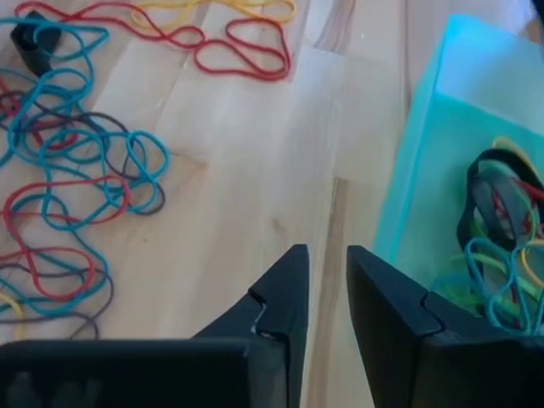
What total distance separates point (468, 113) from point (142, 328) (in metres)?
0.306

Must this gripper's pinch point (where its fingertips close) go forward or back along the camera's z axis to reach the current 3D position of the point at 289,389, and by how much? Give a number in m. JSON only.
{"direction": "back", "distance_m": 0.048}

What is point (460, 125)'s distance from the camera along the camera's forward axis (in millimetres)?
306

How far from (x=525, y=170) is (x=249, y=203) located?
0.700 ft

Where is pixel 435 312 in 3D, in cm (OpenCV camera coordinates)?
(3.0, 2.0, 6.5)

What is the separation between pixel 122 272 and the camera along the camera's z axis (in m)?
0.217

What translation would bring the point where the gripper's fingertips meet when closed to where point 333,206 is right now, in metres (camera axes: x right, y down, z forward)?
(0.024, -0.016, 0.146)

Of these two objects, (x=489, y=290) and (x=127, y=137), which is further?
(x=127, y=137)

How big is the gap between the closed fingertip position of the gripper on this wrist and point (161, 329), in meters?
0.136

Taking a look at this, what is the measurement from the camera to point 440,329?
0.196ft

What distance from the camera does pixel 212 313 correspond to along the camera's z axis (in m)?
0.213

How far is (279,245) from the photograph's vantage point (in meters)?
0.236

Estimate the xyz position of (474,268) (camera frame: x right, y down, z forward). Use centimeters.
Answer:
(12.8, 4.1, 22.4)

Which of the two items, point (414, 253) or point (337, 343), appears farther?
point (414, 253)

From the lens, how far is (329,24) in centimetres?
34.1

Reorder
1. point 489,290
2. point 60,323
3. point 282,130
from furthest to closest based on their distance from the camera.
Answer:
point 282,130, point 489,290, point 60,323

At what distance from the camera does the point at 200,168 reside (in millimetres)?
255

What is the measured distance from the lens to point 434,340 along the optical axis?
0.186 feet

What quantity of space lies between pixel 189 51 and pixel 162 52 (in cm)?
2.1

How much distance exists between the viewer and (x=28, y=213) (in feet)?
0.737

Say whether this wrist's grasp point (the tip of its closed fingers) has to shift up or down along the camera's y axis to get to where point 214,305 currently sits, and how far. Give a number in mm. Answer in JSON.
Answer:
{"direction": "down", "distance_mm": 40}

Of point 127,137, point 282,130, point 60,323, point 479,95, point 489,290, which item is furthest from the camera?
point 479,95

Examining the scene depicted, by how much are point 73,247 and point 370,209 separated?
7.40 inches

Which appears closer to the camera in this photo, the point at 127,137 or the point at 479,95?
the point at 127,137

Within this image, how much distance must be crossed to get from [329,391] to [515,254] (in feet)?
0.495

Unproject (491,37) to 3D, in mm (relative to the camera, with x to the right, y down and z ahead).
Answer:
(168, -127, 267)

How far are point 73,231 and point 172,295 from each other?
70mm
